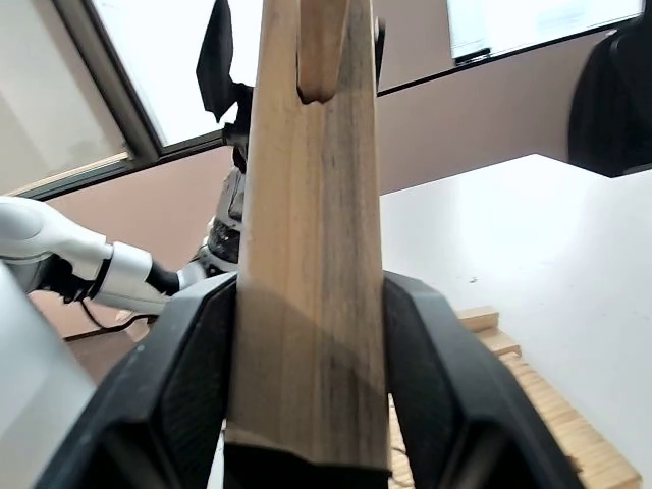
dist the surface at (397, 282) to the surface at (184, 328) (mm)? 54 mm
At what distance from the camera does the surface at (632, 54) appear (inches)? 39.3 in
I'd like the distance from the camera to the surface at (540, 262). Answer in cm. 47.7 cm
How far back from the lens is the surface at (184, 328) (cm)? 6.5 cm
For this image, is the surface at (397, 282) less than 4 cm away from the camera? Nope
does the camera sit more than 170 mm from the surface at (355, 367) Nope
